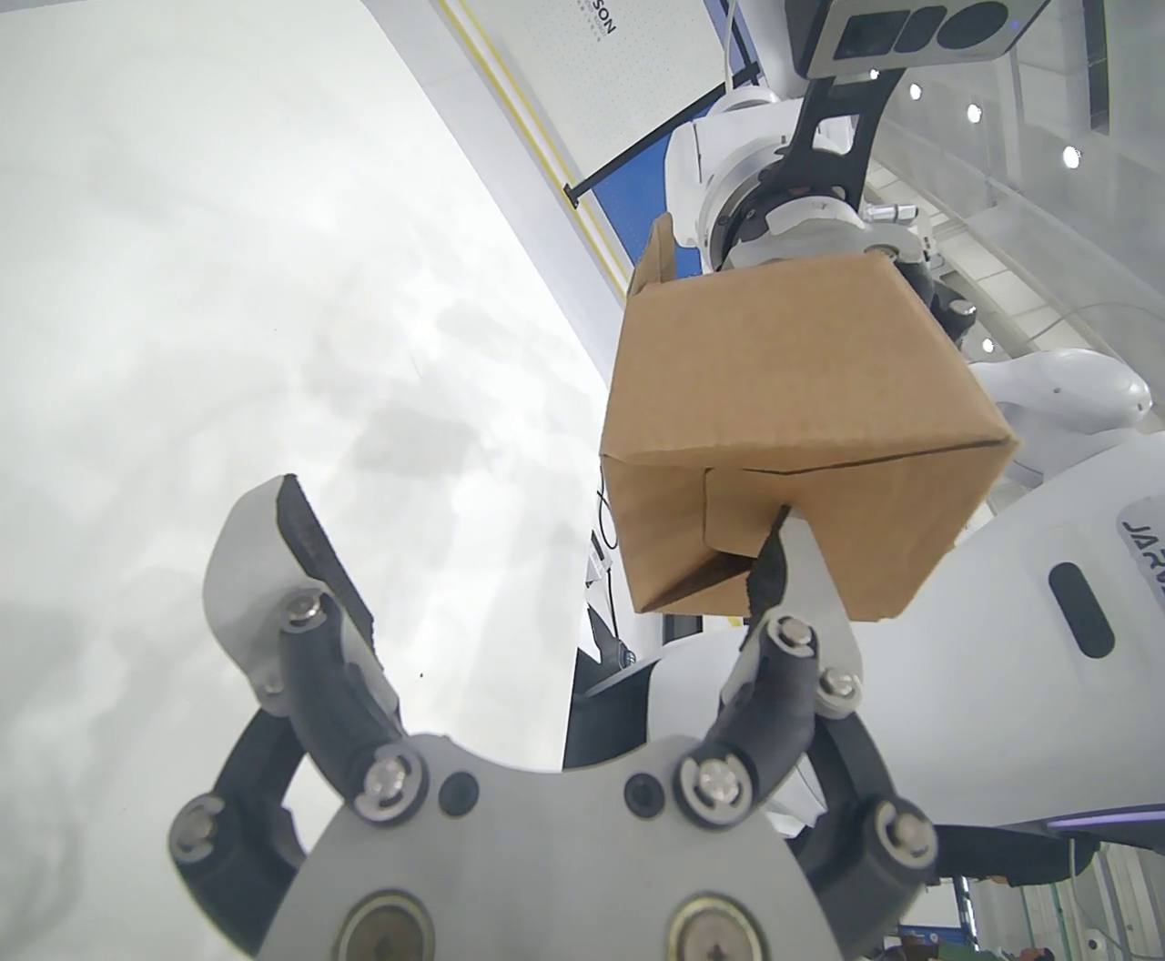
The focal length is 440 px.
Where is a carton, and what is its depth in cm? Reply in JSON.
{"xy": [792, 381], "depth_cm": 9.9}
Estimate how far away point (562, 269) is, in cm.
234.4
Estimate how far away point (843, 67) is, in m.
0.121
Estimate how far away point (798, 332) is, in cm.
10.8
